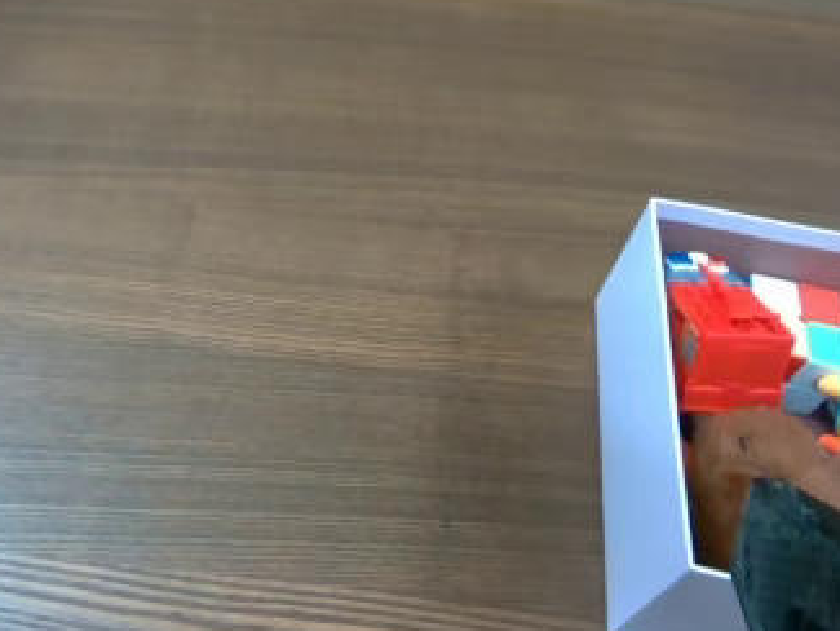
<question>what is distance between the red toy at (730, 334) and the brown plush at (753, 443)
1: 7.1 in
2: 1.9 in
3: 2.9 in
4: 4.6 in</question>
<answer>2</answer>
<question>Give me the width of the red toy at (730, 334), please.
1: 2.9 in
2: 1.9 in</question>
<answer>2</answer>
